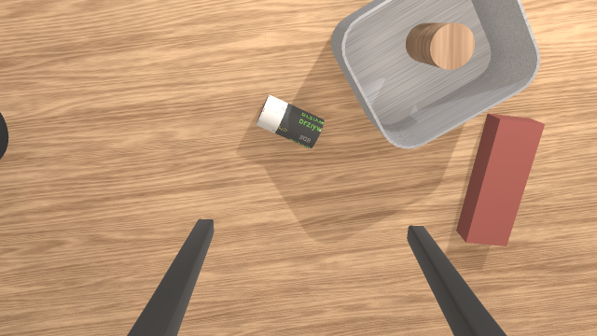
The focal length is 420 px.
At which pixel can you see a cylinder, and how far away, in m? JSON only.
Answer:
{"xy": [440, 45], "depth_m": 0.343}

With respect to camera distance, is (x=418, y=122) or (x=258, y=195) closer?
(x=418, y=122)

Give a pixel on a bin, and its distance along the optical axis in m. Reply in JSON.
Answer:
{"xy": [428, 90], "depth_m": 0.430}

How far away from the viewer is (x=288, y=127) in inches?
16.04

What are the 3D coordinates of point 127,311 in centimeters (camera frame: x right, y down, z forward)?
(-20.8, 17.4, 51.0)

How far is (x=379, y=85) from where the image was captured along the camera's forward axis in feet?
1.400

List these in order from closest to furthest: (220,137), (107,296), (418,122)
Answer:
1. (418,122)
2. (220,137)
3. (107,296)

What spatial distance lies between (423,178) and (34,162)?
420 millimetres

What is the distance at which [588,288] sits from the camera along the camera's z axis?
1.704 feet

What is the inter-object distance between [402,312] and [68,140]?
1.419 ft

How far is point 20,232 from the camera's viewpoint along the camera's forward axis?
1.547ft

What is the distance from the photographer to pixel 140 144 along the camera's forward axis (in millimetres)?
443

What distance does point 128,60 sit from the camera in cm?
41.4

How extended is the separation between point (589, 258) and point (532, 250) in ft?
0.239

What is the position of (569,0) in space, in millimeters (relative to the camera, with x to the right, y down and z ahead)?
(264, -163, 408)

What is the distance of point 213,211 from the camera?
0.470 metres

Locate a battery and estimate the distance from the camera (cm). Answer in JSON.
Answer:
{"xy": [290, 121], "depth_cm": 40.6}

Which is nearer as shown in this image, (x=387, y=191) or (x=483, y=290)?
(x=387, y=191)

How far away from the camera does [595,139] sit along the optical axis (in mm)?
456

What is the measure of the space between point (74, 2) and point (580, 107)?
1.707 ft

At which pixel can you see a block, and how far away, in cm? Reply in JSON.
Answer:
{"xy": [498, 178], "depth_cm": 43.7}
